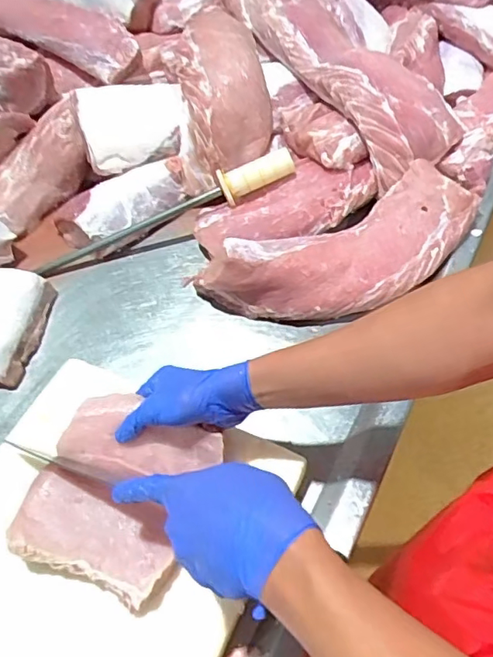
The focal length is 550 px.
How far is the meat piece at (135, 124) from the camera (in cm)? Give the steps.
Edges: (78, 122), (182, 122)
True span: about 15.3 cm
Span in the image = 182 - 78 = 104 px
Distance = focal length * true span / span in the image = 550 * 15.3 / 104 = 80.9 cm
